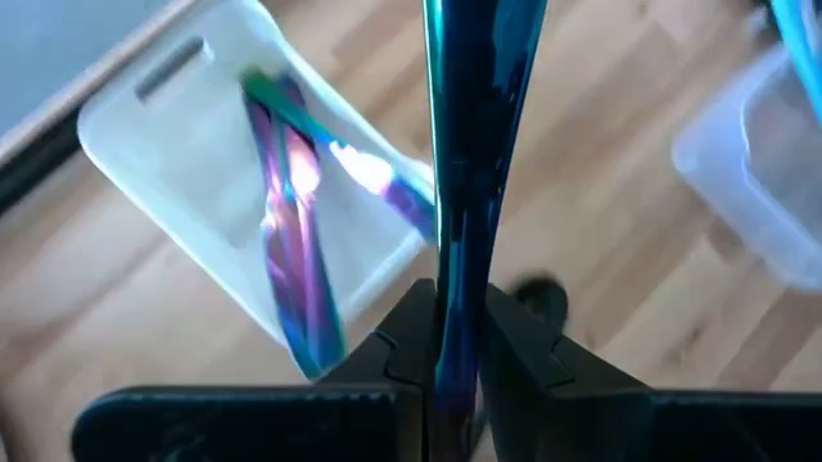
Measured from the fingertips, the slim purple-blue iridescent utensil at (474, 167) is 5.1 cm away.
